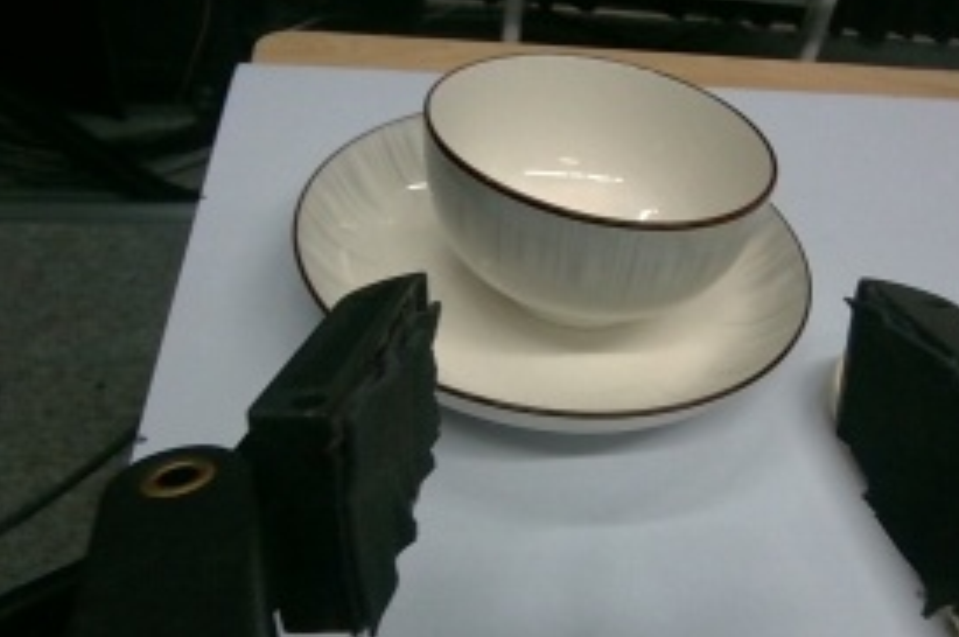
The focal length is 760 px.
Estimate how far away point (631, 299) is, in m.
0.22
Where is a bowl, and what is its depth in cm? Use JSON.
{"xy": [600, 169], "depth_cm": 30.4}
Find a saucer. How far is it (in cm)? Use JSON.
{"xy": [530, 372], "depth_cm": 24.7}
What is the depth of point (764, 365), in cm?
23.0
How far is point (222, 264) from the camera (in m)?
0.28
